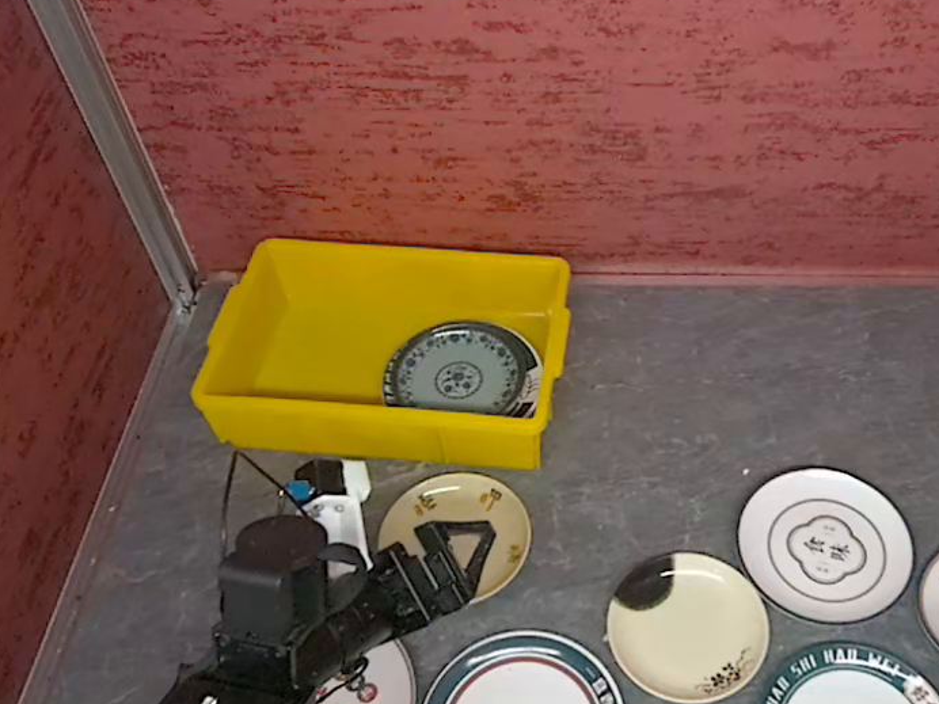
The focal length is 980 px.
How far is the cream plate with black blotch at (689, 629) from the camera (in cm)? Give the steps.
Edge pixels: (607, 629), (771, 629)
Actual span ≈ 15.8 cm
Apparent span = 771 - 607 = 164 px
Depth = focal length · actual span / apparent span = 980 · 15.8 / 164 = 94.4 cm
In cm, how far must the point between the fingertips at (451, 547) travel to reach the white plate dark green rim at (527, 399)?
31.0
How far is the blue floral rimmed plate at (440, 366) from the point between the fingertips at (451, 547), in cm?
35.9
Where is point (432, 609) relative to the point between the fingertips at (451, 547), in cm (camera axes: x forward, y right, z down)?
-10.3, 0.3, 2.8
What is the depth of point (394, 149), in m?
1.128
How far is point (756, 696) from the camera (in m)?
0.893
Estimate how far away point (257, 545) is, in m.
0.629
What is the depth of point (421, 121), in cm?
110.0
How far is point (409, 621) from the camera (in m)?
0.721
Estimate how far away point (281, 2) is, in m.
0.992
